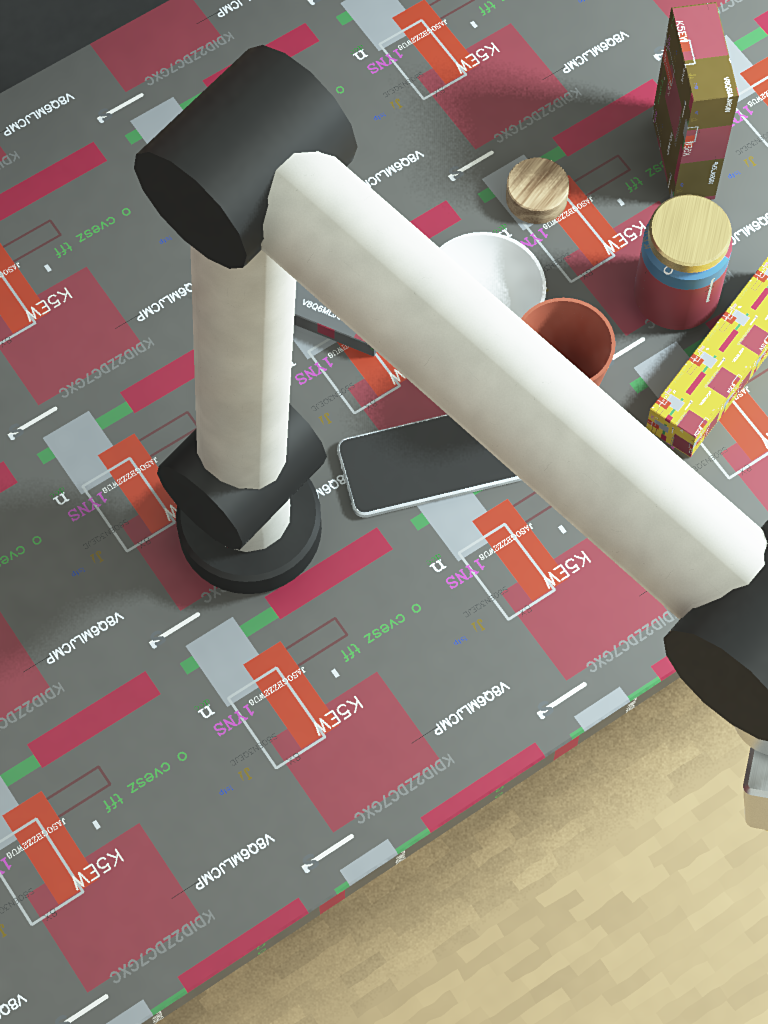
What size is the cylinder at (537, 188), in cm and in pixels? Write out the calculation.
Physical size ≈ 5.9 cm
Edges: (537, 158), (537, 223)
Size in pixels = 223 - 158 = 65 px
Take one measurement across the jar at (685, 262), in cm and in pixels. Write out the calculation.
Physical size ≈ 7.3 cm
Edges: (641, 251), (725, 272)
Size in pixels = sqrt((725 - 641)^2 + (272 - 251)^2) = 87 px
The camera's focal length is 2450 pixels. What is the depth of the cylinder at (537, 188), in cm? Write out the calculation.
Depth = focal length * physical size / size in pixels = 2450 * 5.9 / 65 = 222.4 cm
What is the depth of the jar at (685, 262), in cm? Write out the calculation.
Depth = focal length * physical size / size in pixels = 2450 * 7.3 / 87 = 205.6 cm
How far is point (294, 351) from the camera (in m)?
2.121
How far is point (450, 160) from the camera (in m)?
2.198
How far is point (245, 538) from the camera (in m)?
1.908
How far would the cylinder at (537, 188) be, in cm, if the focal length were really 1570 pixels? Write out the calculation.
Depth = focal length * physical size / size in pixels = 1570 * 5.9 / 65 = 142.5 cm
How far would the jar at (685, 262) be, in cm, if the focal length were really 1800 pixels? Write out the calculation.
Depth = focal length * physical size / size in pixels = 1800 * 7.3 / 87 = 151.0 cm
